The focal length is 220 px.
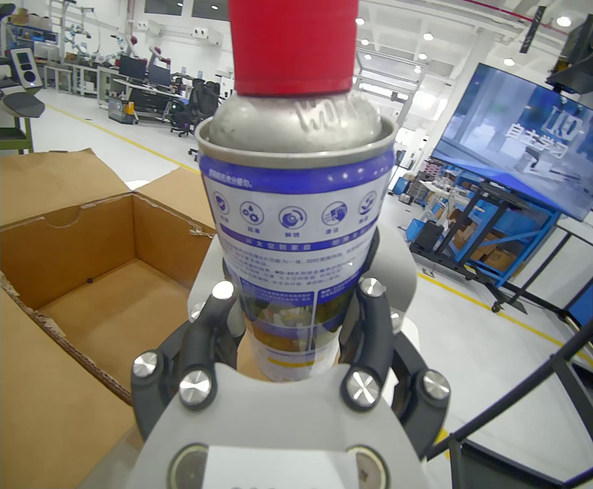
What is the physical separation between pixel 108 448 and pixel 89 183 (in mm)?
392

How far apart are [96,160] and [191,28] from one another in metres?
6.992

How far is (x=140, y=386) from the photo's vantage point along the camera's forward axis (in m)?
0.069

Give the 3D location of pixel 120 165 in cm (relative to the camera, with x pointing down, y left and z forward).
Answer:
(-86.1, 185.6, 246.1)

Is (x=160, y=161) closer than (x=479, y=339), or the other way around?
(x=479, y=339)

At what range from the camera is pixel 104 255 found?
15.84 inches

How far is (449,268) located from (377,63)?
4482 mm

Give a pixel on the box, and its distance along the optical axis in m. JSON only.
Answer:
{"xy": [91, 287], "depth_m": 0.387}

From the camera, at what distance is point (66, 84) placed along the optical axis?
14.178ft

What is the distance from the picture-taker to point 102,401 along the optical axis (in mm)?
149

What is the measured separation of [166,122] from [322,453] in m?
6.042

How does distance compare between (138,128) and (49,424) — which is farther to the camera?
(138,128)

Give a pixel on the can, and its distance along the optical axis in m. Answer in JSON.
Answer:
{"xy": [297, 209], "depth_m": 0.060}

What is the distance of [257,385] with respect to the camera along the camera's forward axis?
6.0 cm

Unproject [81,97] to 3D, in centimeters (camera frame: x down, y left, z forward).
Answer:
(-321.4, 448.7, 460.1)

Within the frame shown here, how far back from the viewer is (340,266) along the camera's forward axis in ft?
0.251

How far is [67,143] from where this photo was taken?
251.1cm

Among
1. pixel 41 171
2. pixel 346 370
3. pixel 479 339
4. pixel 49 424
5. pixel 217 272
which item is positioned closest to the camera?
pixel 346 370

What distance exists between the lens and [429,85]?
172.89 inches
